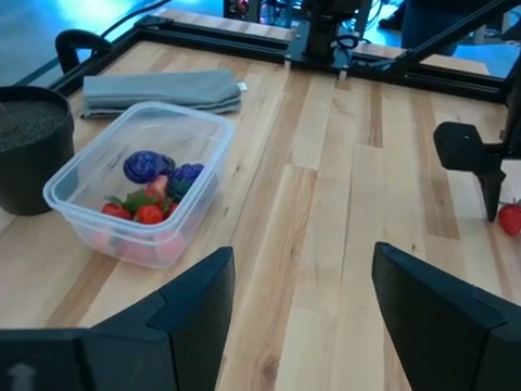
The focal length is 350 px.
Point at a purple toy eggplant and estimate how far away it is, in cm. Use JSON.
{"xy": [147, 164], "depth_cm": 38.0}
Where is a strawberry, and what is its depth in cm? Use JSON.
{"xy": [512, 215], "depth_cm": 41.1}
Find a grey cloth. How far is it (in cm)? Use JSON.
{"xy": [204, 91], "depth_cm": 56.6}
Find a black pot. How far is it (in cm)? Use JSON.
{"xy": [11, 173], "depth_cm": 32.4}
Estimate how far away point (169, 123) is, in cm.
40.6
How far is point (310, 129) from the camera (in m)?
0.540
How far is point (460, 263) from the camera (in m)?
0.384
